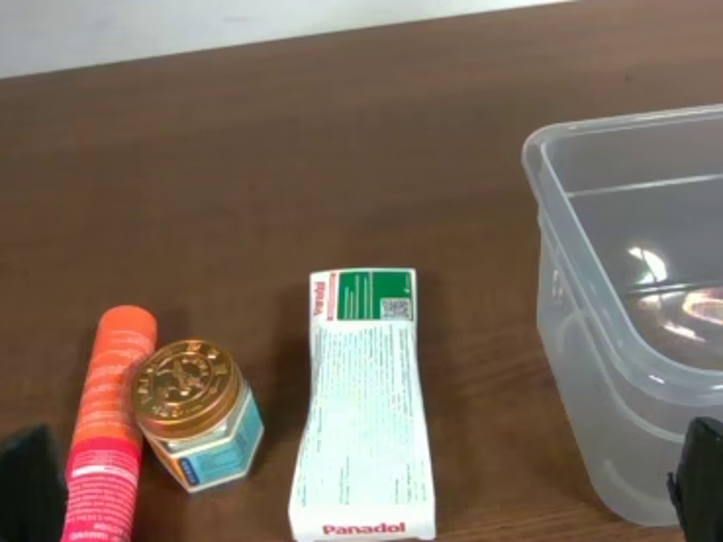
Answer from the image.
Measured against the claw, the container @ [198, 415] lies left.
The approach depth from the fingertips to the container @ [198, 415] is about 11 cm.
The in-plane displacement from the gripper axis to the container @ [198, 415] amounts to 6 cm left and 9 cm down.
